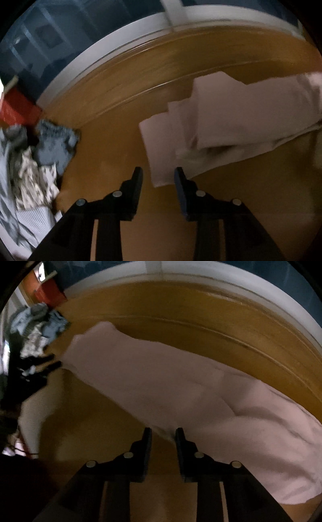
Depth-wise, of point (213,224) and point (147,183), the nearer is point (213,224).
With point (164,195) set to zero depth, point (126,144) sits at 3.0 in.
In this image, the depth of point (220,179) is roughly 6.6 in.
Comparing how far point (215,176) and point (79,156) are from the camera, the farther is point (79,156).
The 3D distance between point (220,179) and point (147,183) comes to 4.9 in.
